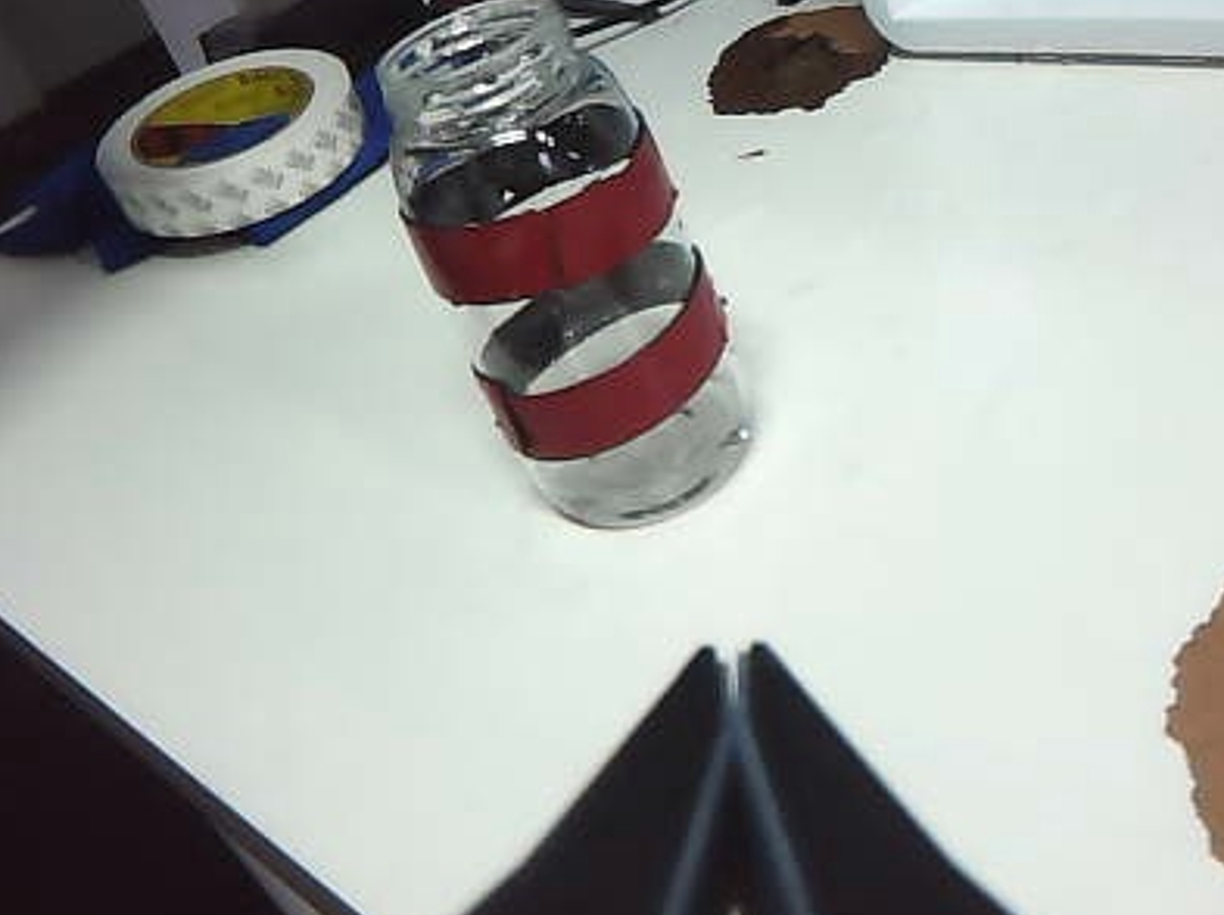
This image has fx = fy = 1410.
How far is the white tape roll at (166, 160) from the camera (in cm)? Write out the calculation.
Real size: about 11.0 cm
Edge pixels: (110, 192), (353, 95)
Apparent size = sqrt((353 - 110)^2 + (192 - 95)^2) = 262 px
Distance = focal length * real size / apparent size = 1410 * 11.0 / 262 = 59.2 cm
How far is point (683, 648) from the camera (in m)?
0.33
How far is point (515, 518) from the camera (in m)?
0.39
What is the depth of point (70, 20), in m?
3.67
